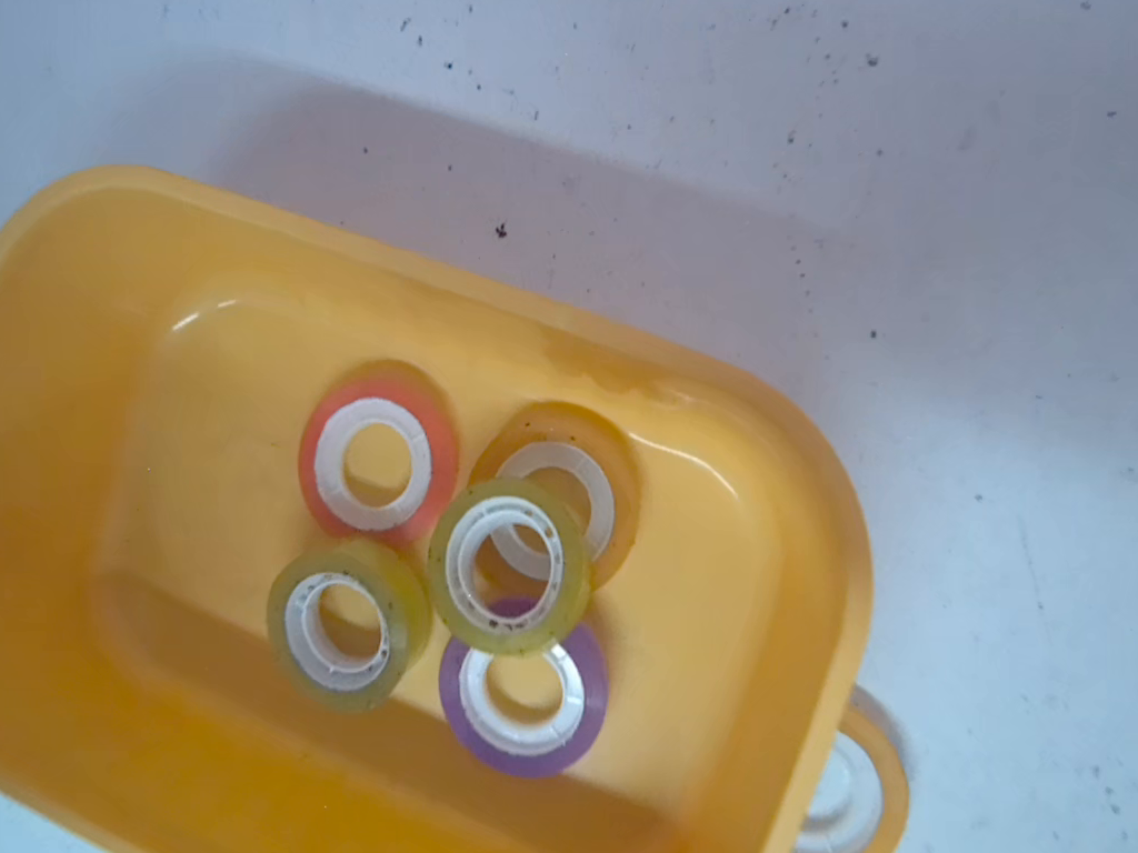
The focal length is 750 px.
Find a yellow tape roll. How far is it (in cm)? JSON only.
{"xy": [347, 679], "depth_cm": 23.5}
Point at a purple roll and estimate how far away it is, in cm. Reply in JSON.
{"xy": [525, 748], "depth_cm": 23.5}
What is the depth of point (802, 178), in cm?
21.9
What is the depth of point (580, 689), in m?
0.232
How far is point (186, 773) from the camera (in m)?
0.234
